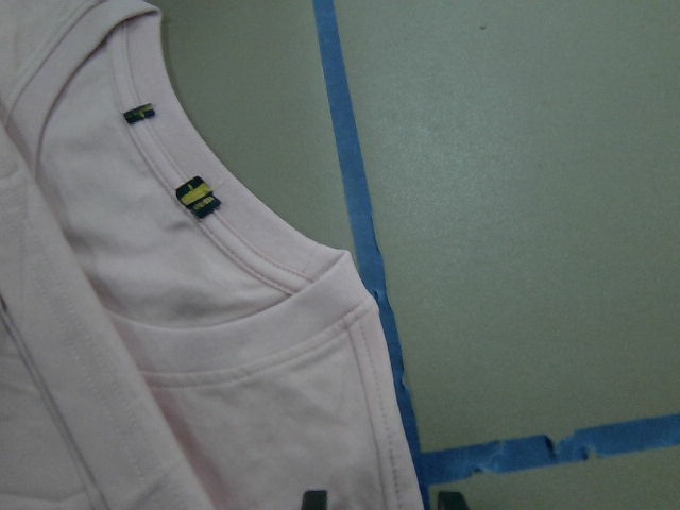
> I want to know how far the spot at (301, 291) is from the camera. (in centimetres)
That's 17.9 centimetres.
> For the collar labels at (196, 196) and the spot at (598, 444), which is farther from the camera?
Looks like the collar labels at (196, 196).
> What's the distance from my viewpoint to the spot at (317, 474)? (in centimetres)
Looks like 15.9 centimetres.
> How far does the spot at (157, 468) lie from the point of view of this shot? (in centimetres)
It's about 15.8 centimetres away.
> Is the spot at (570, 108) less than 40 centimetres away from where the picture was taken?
Yes.
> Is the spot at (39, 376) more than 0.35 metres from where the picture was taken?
No.
